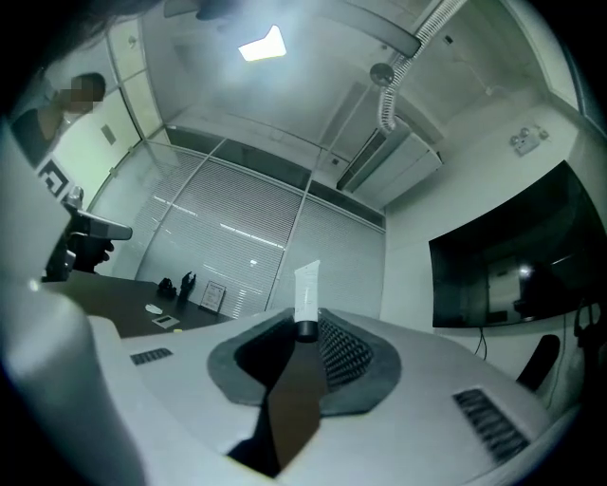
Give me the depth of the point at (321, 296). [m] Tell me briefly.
It's 1.37 m away.
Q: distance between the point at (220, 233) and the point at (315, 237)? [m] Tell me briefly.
It comes to 0.97 m.
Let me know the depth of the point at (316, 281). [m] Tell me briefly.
Maybe 0.12 m.
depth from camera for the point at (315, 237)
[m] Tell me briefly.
About 1.56 m.
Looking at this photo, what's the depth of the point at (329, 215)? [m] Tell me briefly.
Somewhere near 1.72 m.
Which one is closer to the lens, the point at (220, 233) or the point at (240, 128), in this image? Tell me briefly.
That's the point at (220, 233).
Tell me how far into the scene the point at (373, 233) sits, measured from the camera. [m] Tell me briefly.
It's 1.87 m away.
